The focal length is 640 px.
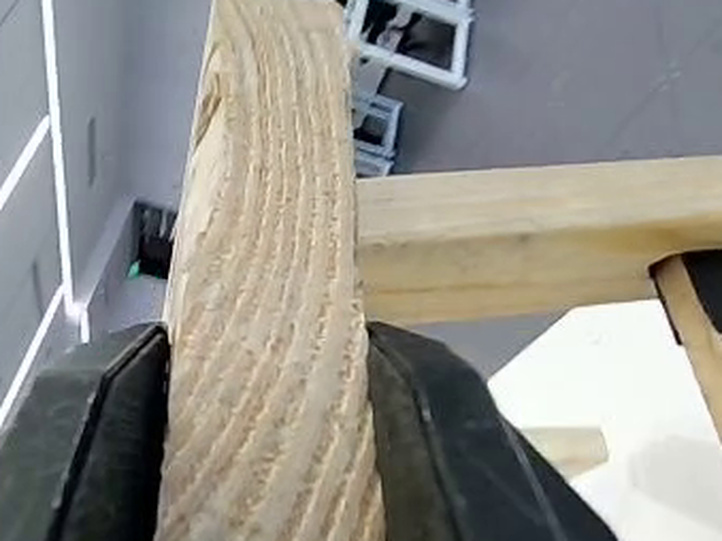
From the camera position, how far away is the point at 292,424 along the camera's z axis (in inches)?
3.26

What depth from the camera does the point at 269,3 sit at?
139 millimetres

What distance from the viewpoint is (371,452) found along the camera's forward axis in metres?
0.083

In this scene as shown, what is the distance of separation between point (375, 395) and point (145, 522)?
0.108 ft

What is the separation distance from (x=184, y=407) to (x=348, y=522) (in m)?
0.026

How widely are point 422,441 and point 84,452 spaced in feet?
0.111

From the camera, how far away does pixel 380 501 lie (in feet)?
0.259

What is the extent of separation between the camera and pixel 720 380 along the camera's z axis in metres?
0.140

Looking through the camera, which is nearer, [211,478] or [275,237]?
[211,478]

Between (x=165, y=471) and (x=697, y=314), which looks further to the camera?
(x=697, y=314)

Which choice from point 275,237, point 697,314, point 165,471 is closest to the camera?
point 165,471

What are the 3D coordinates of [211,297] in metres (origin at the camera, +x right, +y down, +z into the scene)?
(-0.023, 0.004, 0.096)

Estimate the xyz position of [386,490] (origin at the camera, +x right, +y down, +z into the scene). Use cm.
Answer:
(0.3, 2.7, 7.8)

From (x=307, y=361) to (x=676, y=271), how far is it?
0.095m

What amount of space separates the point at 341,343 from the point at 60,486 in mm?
46

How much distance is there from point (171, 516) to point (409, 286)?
0.242 feet

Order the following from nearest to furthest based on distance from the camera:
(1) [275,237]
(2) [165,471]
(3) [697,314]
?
(2) [165,471], (1) [275,237], (3) [697,314]

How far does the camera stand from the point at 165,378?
3.47 inches

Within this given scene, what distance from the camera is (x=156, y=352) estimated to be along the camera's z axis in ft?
0.282

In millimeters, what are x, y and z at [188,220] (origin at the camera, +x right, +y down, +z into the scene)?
(-30, -9, 109)

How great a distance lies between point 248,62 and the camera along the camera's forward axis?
0.420ft

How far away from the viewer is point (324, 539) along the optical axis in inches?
2.95
